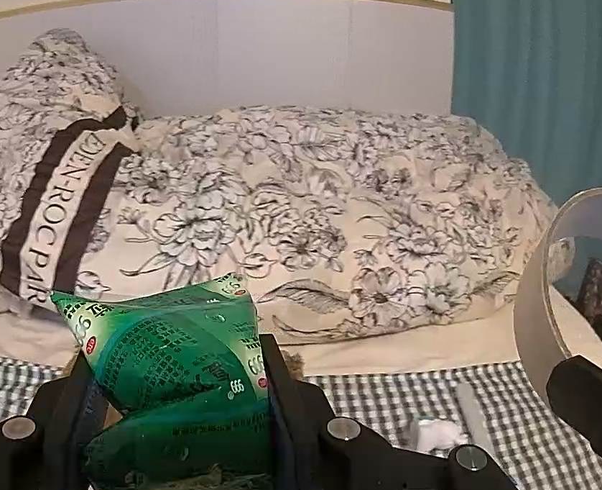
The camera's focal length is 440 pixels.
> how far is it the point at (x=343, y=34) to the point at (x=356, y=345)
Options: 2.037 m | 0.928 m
0.928 m
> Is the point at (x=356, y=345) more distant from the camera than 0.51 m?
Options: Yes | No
Yes
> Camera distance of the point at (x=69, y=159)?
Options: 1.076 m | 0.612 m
0.612 m
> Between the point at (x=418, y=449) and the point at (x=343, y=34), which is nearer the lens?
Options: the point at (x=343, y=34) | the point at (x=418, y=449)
the point at (x=418, y=449)
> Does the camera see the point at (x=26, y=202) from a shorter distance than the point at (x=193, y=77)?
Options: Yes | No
Yes
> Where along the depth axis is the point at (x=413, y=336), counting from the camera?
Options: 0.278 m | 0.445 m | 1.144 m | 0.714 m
0.714 m
